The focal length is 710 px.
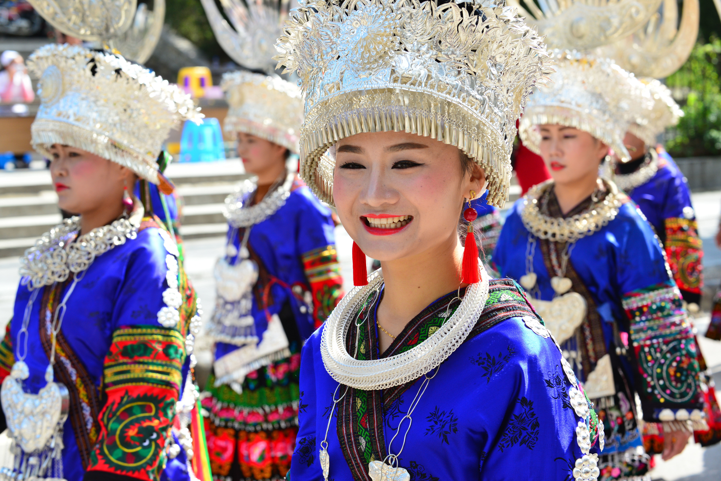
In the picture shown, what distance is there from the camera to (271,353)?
3.64 meters

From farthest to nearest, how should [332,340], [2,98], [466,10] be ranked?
1. [2,98]
2. [332,340]
3. [466,10]

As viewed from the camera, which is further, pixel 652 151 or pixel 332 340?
pixel 652 151

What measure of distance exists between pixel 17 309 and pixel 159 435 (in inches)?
29.5

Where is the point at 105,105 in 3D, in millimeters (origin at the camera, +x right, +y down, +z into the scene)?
(-872, -462, 2439)

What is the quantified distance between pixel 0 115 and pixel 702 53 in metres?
13.0

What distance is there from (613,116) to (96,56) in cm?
208

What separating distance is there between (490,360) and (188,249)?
8109 mm

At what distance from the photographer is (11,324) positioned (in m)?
2.46

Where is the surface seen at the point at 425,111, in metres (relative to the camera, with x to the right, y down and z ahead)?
(0.13, -0.26, 1.43)

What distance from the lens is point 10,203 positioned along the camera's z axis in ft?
31.1

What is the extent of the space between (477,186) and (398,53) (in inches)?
13.8

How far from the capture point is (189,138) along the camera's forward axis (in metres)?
13.7

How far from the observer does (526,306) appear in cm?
152

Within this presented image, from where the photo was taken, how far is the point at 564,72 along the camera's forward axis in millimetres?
3033

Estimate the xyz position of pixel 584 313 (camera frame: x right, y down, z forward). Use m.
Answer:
(0.88, 0.29, 2.80)

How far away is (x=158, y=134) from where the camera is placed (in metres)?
2.57

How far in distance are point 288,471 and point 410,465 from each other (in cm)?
58

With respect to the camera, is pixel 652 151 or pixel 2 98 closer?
pixel 652 151

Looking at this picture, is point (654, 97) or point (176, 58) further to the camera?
point (176, 58)

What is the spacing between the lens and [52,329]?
2283 millimetres

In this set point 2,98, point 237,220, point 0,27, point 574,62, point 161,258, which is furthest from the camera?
point 0,27

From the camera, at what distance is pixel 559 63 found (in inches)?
119
